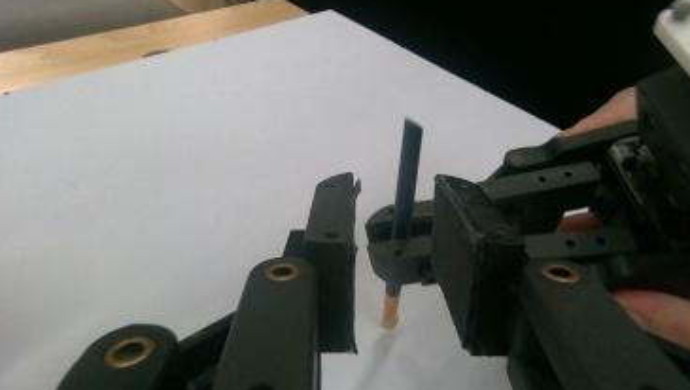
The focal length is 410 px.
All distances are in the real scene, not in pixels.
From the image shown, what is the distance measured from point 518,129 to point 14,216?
44.3 cm

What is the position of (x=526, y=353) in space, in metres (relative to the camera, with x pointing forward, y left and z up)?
(0.075, -0.034, -0.029)

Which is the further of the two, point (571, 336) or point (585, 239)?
point (585, 239)

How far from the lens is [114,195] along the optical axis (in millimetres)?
277

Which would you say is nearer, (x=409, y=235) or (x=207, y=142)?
(x=409, y=235)

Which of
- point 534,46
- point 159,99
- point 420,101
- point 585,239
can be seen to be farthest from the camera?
point 534,46

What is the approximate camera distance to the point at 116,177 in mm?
289

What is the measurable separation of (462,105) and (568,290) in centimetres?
41.9

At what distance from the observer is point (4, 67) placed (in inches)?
15.07

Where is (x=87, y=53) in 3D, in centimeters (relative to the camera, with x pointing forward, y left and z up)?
(42.4, 26.2, 14.3)

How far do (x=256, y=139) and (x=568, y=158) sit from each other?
248 mm

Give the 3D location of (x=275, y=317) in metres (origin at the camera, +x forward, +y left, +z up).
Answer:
(0.063, 0.011, -0.019)

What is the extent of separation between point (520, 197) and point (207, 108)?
11.32 inches

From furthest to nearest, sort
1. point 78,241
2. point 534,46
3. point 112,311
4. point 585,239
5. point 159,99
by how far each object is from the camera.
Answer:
point 534,46 → point 159,99 → point 78,241 → point 112,311 → point 585,239

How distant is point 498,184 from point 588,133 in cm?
4.4

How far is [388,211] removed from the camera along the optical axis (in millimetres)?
164

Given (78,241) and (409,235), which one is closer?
(409,235)

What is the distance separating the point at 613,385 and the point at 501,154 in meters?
0.382

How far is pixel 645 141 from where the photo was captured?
14.8cm

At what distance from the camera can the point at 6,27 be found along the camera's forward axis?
1632 mm

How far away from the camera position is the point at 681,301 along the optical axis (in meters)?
0.128

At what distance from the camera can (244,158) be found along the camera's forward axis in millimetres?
329

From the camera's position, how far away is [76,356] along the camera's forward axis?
0.659ft
